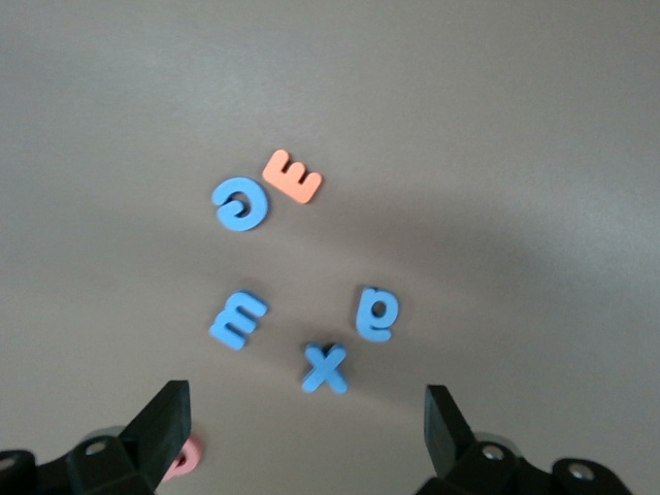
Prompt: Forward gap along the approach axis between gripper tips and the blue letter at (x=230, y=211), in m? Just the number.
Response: 0.084

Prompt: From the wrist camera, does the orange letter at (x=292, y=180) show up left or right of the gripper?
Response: left

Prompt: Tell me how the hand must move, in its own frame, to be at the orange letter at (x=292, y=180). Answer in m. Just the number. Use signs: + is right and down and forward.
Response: -0.014, -0.097, 0.081

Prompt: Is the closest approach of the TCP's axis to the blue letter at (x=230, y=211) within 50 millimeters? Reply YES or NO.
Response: NO.

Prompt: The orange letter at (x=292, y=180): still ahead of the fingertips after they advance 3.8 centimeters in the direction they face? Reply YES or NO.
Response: YES.

